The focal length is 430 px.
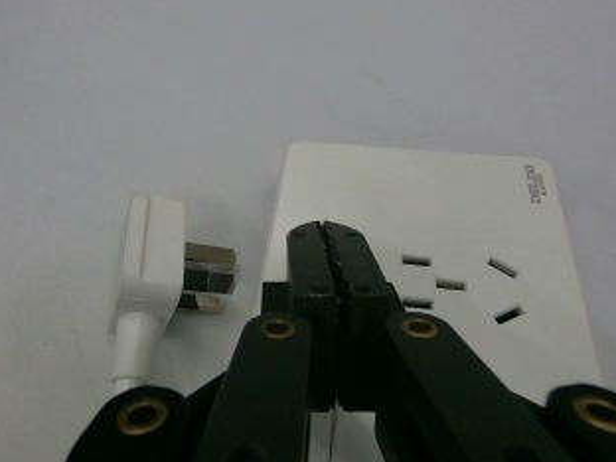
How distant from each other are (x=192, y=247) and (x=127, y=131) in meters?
0.079

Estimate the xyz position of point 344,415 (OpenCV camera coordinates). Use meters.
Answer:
(0.007, 0.035, 0.081)

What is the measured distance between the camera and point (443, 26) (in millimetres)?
217

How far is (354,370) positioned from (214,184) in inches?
4.27

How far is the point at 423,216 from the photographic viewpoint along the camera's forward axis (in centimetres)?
12.8

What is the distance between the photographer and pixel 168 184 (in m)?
0.166

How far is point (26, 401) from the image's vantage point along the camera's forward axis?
0.123m

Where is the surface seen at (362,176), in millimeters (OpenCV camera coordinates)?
(17, -17, 137)

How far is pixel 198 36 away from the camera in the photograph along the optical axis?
21.6cm

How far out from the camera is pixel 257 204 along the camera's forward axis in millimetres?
160

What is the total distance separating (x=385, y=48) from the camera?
0.208m

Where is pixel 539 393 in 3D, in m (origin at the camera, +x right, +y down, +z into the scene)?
(0.053, 0.037, 0.100)

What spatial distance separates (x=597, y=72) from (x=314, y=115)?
5.06 inches

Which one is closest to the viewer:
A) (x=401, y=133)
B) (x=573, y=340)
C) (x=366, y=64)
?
(x=573, y=340)

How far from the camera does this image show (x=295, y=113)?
0.608ft

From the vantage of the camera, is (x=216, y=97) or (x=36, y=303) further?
(x=216, y=97)

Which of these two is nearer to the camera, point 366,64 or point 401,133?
point 401,133

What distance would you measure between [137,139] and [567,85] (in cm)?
18.8

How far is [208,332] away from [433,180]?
0.280ft

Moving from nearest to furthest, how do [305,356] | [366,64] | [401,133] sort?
[305,356]
[401,133]
[366,64]

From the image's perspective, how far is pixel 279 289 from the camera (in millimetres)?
85

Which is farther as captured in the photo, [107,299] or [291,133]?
[291,133]
